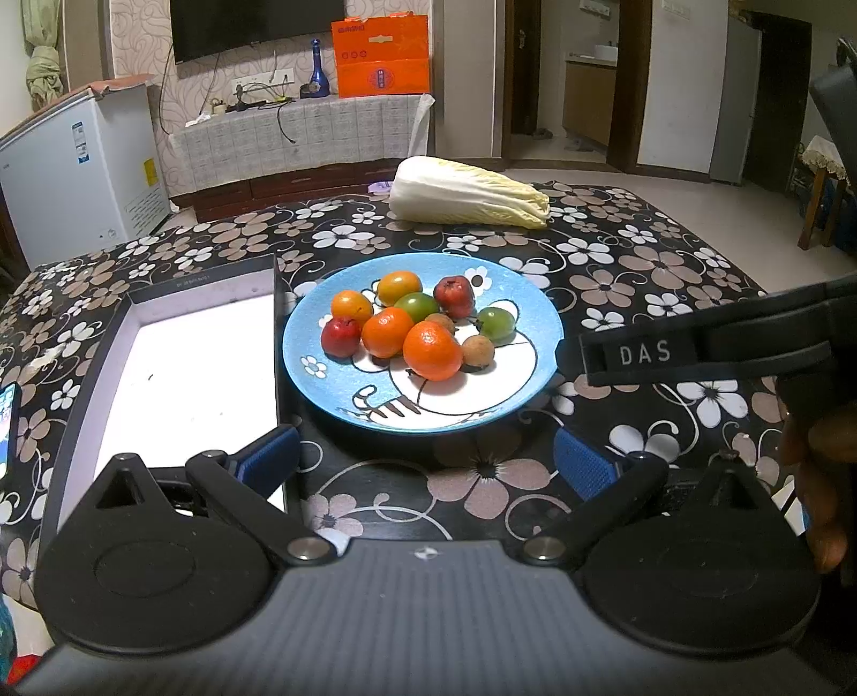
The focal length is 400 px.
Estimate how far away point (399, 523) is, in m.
0.206
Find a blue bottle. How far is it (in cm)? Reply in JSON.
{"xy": [320, 88], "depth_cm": 165.3}
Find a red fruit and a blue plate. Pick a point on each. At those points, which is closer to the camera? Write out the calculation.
Red fruit: at (453, 293), depth ≈ 32.0 cm
Blue plate: at (376, 395), depth ≈ 27.5 cm
Comparison: 27.5 < 32.0
Closer to the camera: blue plate
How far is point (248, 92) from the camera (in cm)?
170.9
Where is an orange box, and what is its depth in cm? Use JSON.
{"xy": [382, 54], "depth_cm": 140.2}
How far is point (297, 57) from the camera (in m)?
1.644
